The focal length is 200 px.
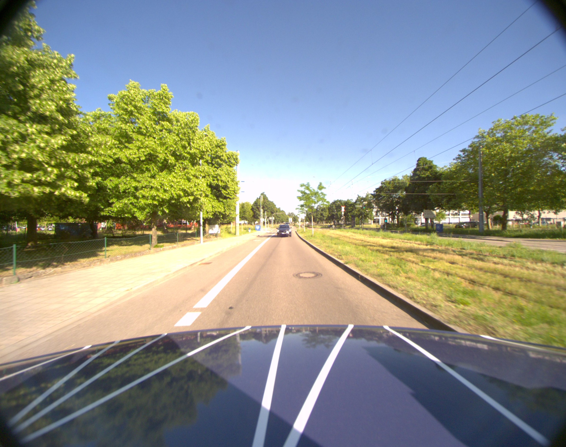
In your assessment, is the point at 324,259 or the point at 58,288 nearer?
the point at 58,288

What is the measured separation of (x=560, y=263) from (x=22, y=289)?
17678 millimetres

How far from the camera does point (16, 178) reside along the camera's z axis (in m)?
4.21

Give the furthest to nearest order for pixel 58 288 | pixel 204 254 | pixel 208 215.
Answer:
pixel 208 215 > pixel 204 254 > pixel 58 288

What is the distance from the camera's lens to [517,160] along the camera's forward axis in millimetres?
24514

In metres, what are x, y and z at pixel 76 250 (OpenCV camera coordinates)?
(-12.32, 1.45, 11.79)

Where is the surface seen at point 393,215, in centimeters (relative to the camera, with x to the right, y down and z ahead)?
(2727, -240, 4939)

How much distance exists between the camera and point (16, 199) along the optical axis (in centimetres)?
436

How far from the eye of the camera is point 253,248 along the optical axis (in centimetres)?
1454

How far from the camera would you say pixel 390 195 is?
166 feet

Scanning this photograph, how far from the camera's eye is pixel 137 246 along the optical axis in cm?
1310

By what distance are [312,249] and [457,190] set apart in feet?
96.8

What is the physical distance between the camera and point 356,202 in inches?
2807

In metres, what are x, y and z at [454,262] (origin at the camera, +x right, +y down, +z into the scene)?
(7.14, 1.54, 8.32)

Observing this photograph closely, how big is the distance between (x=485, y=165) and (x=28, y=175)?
140ft

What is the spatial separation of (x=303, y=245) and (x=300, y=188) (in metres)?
6.81

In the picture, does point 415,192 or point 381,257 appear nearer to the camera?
point 381,257

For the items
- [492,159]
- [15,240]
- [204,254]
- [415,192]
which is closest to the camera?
[204,254]

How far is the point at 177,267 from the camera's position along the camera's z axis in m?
7.80

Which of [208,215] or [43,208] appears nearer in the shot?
[43,208]

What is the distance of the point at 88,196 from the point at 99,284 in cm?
436

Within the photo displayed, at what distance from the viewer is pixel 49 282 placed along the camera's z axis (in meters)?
5.80

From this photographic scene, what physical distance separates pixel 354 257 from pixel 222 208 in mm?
13006
